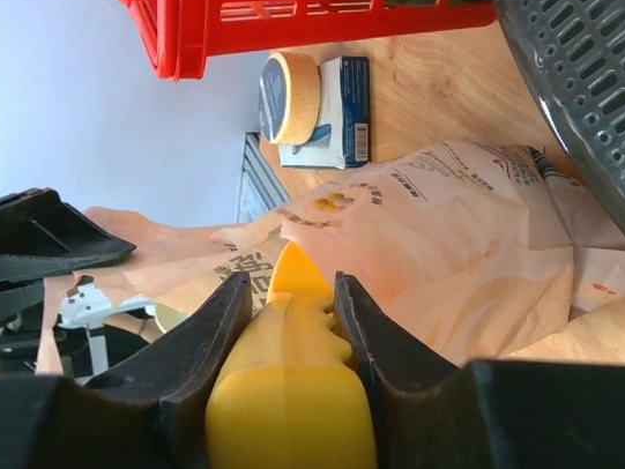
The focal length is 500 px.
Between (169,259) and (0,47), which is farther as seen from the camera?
(0,47)

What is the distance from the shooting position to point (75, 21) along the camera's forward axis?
0.687 metres

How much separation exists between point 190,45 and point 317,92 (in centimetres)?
31.2

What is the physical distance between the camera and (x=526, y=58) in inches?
9.90

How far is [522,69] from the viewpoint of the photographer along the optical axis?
26.0cm

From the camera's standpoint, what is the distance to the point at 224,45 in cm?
25.3

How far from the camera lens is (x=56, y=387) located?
0.128 ft

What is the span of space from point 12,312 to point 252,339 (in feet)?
0.813

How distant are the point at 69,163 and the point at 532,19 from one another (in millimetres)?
766

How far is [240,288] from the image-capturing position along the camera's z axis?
127 millimetres

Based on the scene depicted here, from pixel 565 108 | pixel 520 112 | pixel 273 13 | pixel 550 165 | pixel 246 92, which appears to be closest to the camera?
pixel 565 108

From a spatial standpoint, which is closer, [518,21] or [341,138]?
[518,21]

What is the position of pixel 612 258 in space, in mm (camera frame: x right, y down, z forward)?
(168, 13, 283)

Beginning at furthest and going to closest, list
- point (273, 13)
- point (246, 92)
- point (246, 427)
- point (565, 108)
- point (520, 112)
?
point (246, 92)
point (520, 112)
point (273, 13)
point (565, 108)
point (246, 427)

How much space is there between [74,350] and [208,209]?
72.6 centimetres

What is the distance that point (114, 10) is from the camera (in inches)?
27.51

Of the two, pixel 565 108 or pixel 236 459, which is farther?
pixel 565 108

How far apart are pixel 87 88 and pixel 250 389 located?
2.616 ft

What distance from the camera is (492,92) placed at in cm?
36.9

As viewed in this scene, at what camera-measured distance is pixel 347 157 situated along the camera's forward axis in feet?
1.693

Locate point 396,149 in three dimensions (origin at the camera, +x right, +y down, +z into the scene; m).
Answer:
(0.082, -0.083, 0.488)

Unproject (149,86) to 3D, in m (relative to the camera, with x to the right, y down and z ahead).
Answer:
(-0.265, -0.241, 0.786)

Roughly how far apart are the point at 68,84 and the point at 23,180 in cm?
18.6
